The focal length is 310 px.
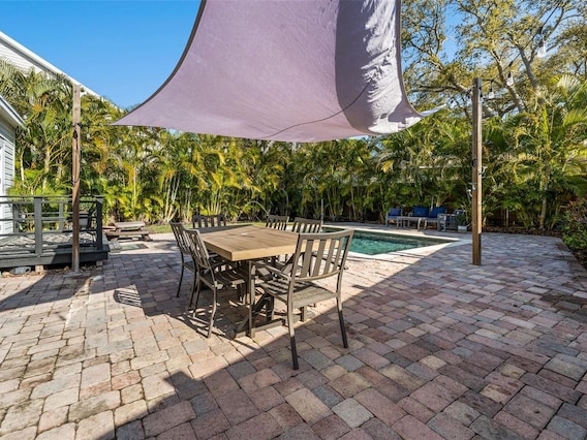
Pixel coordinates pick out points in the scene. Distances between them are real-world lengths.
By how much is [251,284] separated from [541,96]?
11612 millimetres

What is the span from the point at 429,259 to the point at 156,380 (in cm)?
532

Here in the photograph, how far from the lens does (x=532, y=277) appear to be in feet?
15.7

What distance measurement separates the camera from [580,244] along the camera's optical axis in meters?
6.58

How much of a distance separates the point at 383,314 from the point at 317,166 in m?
11.8

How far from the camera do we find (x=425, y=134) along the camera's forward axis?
1179cm

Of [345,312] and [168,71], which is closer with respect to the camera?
[168,71]

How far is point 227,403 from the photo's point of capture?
191 centimetres

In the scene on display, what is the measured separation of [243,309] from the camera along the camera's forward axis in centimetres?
350

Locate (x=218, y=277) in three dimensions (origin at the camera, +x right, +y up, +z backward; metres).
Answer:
(-0.78, -0.60, -3.24)

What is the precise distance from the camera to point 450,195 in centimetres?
1216

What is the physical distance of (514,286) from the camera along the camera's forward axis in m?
4.34

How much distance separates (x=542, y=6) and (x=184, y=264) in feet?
54.7

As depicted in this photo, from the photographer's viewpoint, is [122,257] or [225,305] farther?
[122,257]

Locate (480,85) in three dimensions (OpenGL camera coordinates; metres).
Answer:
(3.35, 2.43, -5.82)

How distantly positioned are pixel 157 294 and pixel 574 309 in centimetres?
477

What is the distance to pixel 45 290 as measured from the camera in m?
4.12

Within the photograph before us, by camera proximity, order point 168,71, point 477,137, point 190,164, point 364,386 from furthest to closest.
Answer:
point 190,164 > point 477,137 > point 168,71 > point 364,386

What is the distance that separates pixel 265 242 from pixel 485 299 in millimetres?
2737

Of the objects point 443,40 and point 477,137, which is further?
point 443,40

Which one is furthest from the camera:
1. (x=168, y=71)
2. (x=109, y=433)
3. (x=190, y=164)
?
(x=190, y=164)

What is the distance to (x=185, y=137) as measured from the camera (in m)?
12.3

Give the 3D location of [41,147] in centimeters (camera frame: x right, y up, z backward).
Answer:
(-792, 229, -954)
